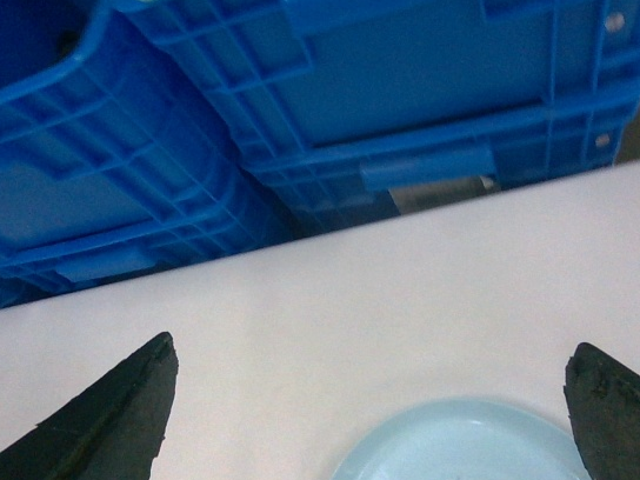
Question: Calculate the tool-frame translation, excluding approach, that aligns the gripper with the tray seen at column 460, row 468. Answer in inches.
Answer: 2.7 inches to the right / 7.4 inches down

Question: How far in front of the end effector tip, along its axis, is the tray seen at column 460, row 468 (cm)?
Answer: 10.1 centimetres

